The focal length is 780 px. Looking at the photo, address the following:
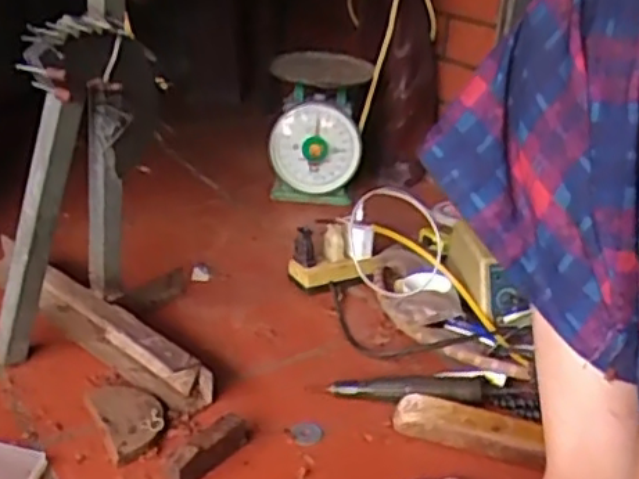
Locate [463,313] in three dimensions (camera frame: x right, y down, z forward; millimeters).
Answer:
(155, 80, 841)

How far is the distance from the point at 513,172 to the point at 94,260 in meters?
0.492

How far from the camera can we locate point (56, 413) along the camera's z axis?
0.725 meters

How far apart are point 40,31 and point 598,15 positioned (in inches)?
17.81

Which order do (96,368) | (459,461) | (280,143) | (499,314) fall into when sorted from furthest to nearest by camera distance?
(280,143) → (499,314) → (96,368) → (459,461)

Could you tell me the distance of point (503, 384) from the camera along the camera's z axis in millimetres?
779

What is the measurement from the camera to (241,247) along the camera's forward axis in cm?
103.6

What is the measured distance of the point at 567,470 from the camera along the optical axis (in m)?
0.543

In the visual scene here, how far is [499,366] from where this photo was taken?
2.600 ft

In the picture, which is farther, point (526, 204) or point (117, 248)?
point (117, 248)

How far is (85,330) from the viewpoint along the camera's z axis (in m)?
0.841

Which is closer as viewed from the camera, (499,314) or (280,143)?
(499,314)

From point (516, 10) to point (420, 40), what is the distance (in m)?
0.141

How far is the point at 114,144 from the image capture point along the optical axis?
0.741 metres

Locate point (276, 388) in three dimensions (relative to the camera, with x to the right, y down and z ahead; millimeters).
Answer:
(-42, 146, 765)

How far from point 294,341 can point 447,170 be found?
0.372 meters

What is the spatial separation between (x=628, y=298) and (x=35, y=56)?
512mm

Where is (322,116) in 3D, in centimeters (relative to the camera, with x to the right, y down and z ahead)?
(0.4, -18.5, 118.2)

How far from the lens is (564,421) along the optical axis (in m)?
0.546

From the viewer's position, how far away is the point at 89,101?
721mm

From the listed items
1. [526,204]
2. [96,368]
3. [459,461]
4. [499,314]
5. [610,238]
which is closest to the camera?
[610,238]

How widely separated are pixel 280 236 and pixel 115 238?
28.7 centimetres
